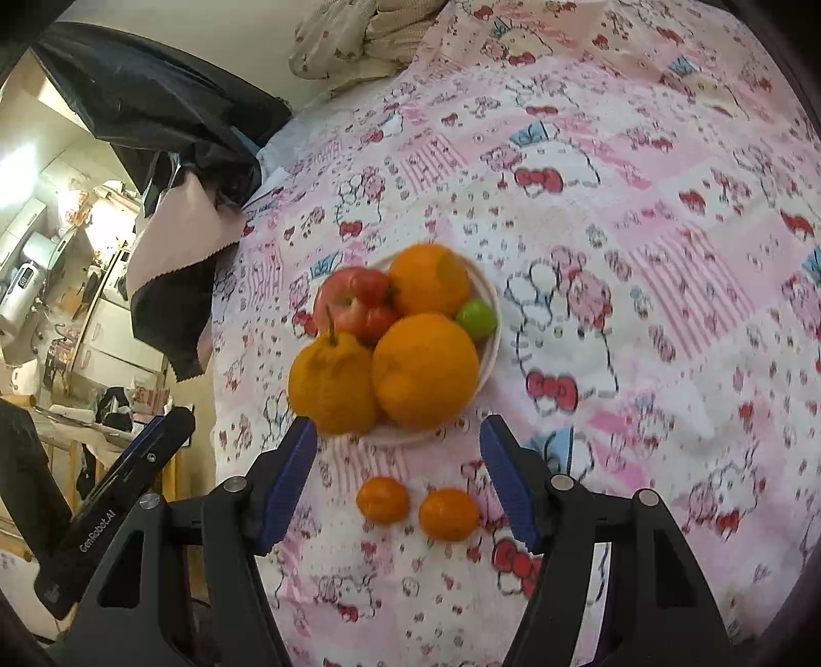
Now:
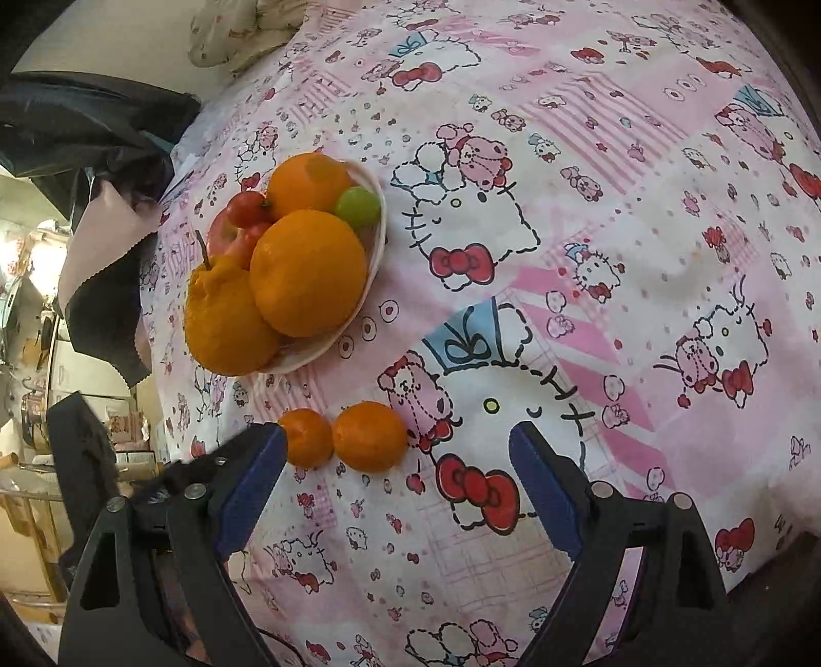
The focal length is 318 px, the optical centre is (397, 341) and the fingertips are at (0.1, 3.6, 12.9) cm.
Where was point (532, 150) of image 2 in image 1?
[631, 303]
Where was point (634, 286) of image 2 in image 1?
[676, 441]
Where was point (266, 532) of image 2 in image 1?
[317, 565]
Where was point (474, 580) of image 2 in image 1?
[501, 632]
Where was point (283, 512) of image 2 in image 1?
[343, 553]
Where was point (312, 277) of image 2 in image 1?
[436, 389]
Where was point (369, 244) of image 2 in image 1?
[482, 356]
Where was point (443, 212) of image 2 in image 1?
[546, 337]
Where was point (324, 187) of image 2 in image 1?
[449, 291]
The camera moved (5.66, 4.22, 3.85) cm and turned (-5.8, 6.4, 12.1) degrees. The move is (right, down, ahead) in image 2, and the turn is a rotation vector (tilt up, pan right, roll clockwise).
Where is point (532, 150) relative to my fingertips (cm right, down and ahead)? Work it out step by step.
In image 1: (631, 303)
Lens distortion: too large to triangulate
Depth by eye ≈ 17.1 cm
Right of the camera ≈ 9.1 cm
Down from the camera ≈ -12.8 cm
From the fingertips = (right, down, depth) - fingertips = (9.1, -12.8, 17.1) - (0.1, 3.6, 12.9) = (9.0, -16.4, 4.2) cm
Would closing now pinch that exact spot? no
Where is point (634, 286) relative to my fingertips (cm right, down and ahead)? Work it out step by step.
In image 1: (676, 441)
Lens distortion: too large to triangulate
Depth by eye ≈ 13.1 cm
Right of the camera ≈ 12.5 cm
Down from the camera ≈ -2.9 cm
From the fingertips = (right, down, depth) - fingertips = (12.5, -2.9, 13.1) - (0.1, 3.6, 12.9) = (12.4, -6.5, 0.2) cm
Would closing now pinch that exact spot? no
